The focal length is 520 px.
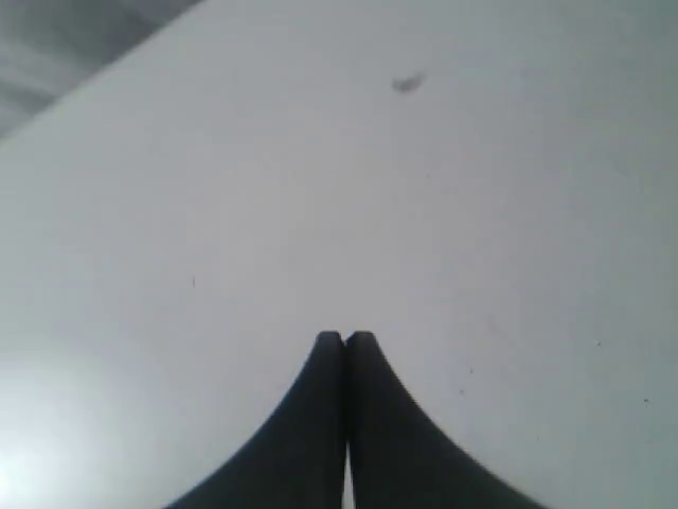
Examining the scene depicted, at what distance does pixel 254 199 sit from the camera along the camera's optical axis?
47.5 cm

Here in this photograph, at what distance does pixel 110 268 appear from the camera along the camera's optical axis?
0.55 m

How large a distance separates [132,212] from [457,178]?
34.3cm

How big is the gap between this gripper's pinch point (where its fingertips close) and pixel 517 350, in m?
0.26

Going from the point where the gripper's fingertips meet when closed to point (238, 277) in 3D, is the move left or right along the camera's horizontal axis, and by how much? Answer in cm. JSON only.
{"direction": "left", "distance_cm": 9.0}

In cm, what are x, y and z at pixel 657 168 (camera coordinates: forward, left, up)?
(32.9, -20.0, 4.0)

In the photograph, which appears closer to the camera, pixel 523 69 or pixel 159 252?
pixel 523 69

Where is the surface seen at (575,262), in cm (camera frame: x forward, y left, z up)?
(34.1, -15.5, -2.0)

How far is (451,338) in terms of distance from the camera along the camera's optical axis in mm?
367

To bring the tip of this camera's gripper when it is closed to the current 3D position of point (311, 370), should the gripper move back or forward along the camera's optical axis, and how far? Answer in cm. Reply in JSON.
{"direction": "back", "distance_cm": 2.3}

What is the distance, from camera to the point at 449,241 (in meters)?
0.38

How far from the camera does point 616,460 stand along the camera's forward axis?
313mm

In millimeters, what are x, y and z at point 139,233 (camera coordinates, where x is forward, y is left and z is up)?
(537, 204, -2)

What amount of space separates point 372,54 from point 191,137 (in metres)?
0.20

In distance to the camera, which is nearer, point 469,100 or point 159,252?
point 469,100

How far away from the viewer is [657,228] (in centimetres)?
32.4

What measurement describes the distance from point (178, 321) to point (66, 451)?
182 mm

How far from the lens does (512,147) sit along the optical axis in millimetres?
373

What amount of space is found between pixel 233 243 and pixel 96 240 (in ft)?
0.61

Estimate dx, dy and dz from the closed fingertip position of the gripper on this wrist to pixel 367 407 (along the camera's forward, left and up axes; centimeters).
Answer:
(-3.5, -0.3, 0.3)

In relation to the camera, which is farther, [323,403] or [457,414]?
[457,414]

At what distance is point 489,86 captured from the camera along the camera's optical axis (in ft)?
1.28

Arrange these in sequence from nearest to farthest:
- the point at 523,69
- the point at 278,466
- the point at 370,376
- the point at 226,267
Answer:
1. the point at 278,466
2. the point at 370,376
3. the point at 523,69
4. the point at 226,267

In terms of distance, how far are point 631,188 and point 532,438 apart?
0.17 meters

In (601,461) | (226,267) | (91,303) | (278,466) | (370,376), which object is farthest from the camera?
(91,303)

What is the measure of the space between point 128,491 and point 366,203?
0.34m

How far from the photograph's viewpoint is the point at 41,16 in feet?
1.97
